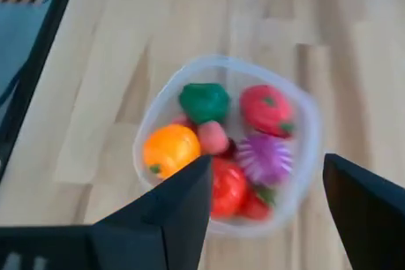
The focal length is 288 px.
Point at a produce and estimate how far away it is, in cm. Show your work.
Position in the image: (222, 146)
Edge pixels: (209, 121), (216, 153)
Size in the image = √((216 - 209)² + (153 - 121)²) = 33 px
Actual size ≈ 3.2 cm
Distance = focal length · actual size / size in the image = 288 · 3.2 / 33 = 27.9 cm
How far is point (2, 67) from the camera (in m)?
0.336
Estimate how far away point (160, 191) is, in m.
0.074
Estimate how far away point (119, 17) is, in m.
0.372
